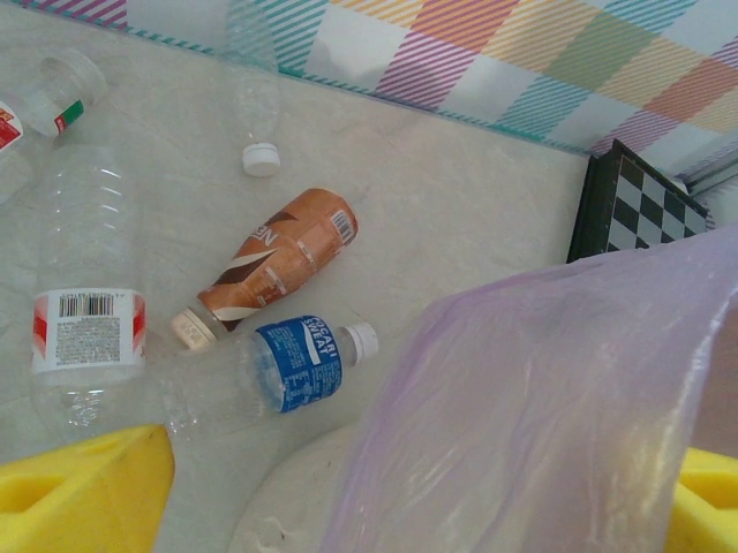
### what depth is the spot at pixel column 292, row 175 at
17.1in

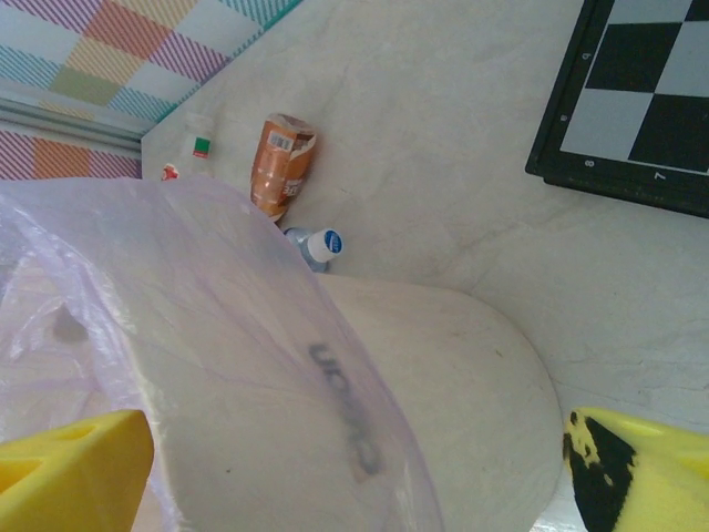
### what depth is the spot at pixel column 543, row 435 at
11.1in

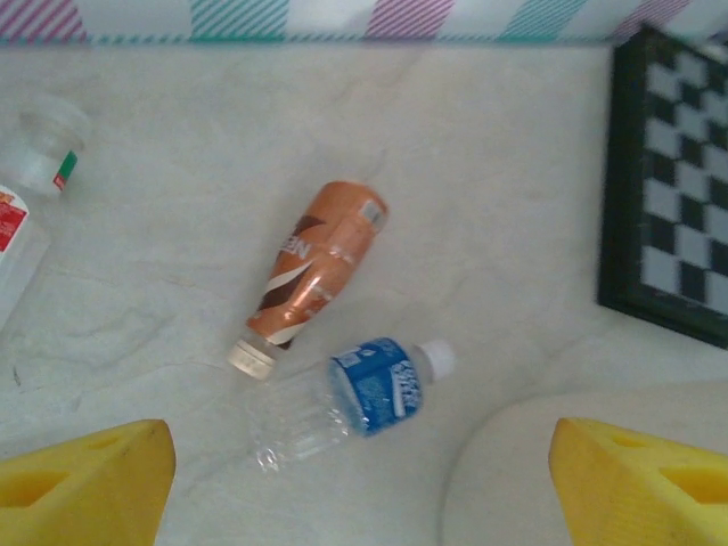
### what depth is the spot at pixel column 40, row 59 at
14.1in

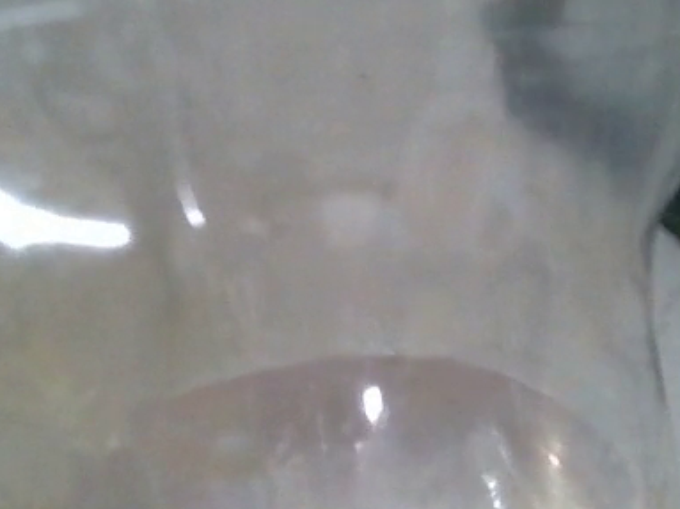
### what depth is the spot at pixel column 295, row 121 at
12.2in

